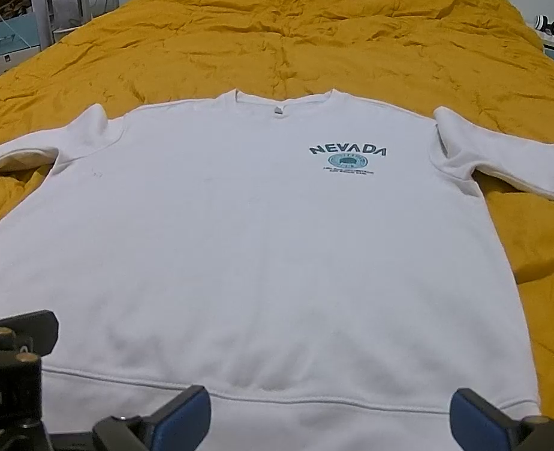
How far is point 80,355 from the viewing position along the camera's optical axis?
269 millimetres

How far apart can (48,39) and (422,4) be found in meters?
1.622

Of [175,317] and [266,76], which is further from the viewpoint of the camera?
[266,76]

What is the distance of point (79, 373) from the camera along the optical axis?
10.22 inches

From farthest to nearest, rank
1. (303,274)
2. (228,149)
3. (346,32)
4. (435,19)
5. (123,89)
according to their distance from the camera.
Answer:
(435,19)
(346,32)
(123,89)
(228,149)
(303,274)

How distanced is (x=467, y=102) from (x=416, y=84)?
0.101m

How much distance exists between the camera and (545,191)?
0.450 metres

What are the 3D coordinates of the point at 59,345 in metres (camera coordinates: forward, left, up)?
(0.275, 0.151, -0.075)

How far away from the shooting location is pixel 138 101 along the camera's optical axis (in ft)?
2.431

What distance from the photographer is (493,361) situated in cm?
24.6

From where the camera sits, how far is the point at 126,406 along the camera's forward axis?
0.244m

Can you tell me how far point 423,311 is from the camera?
0.287 meters

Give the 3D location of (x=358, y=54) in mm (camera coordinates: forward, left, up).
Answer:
(907, -164, 368)

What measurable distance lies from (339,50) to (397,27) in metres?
0.358

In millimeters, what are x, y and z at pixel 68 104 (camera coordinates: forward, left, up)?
(751, 386, 231)

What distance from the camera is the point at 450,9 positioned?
4.316 feet

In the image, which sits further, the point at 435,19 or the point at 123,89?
the point at 435,19

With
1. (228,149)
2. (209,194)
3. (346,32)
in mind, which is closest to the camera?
(209,194)

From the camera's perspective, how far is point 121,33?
1188 mm

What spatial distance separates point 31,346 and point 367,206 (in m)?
0.330

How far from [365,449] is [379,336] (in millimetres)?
77

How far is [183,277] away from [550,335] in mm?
271

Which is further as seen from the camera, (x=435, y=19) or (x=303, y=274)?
(x=435, y=19)
